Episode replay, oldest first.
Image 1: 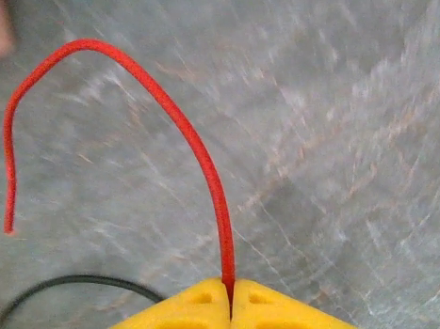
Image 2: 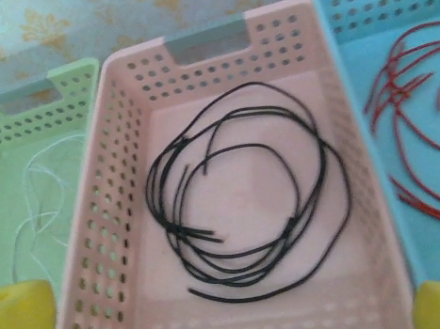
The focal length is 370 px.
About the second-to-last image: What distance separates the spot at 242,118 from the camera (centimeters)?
16.6 cm
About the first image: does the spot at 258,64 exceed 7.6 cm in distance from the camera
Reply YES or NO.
YES
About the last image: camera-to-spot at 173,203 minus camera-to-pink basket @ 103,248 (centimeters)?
5.9 cm
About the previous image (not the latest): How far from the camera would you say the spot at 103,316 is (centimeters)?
16.8 cm
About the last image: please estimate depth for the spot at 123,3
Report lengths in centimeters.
38.6 cm
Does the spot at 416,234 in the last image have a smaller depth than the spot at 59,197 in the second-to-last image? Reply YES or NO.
NO
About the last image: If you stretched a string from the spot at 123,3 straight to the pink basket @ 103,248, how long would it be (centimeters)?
25.4 cm
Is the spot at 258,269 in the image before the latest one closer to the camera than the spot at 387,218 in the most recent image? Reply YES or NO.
YES
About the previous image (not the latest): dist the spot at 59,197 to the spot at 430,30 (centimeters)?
18.4 cm
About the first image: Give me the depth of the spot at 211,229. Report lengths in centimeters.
16.3 cm
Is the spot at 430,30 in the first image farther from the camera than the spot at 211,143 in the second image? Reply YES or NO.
NO
